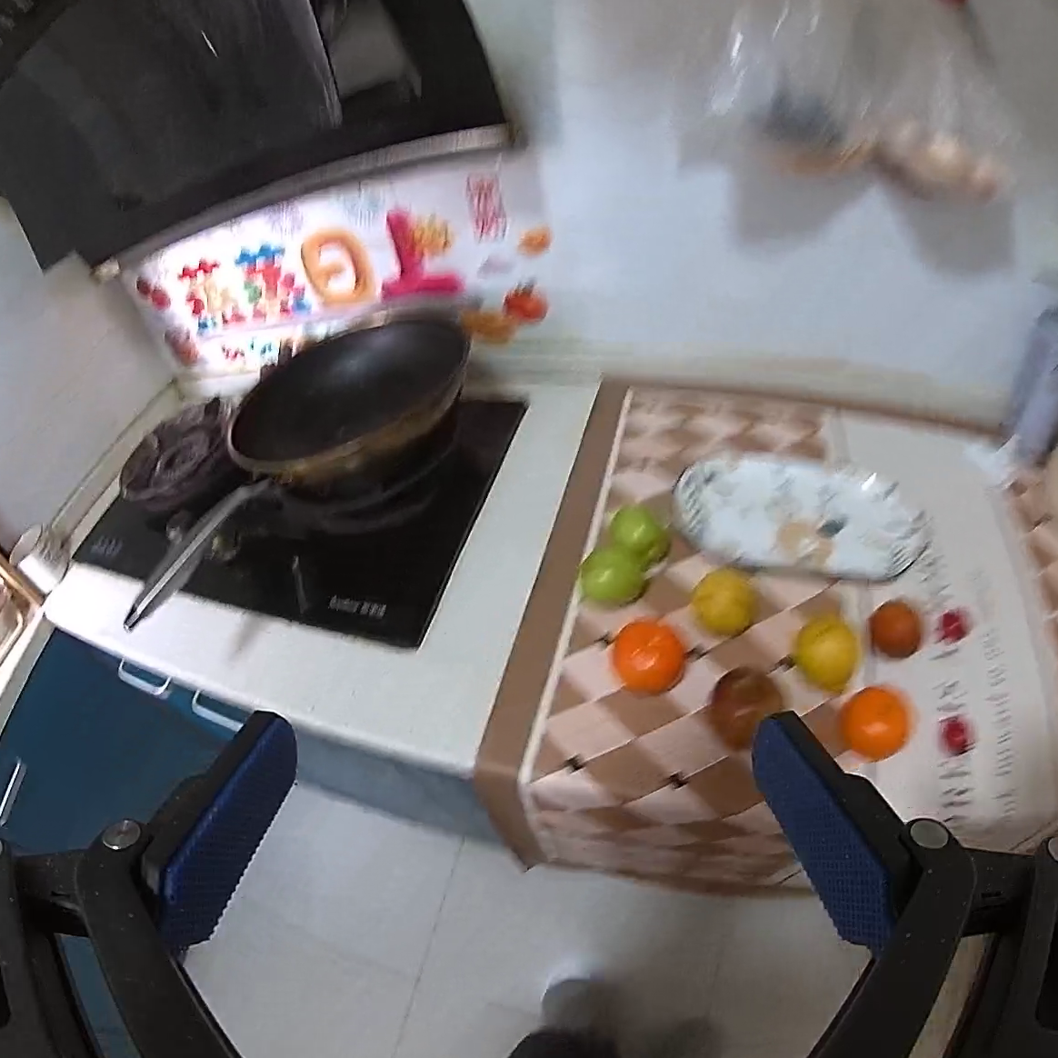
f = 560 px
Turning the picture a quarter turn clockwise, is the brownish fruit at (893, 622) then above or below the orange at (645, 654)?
below
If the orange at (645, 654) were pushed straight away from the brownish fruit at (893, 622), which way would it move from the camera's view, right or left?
left
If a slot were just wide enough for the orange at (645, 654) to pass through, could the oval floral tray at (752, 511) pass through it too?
no
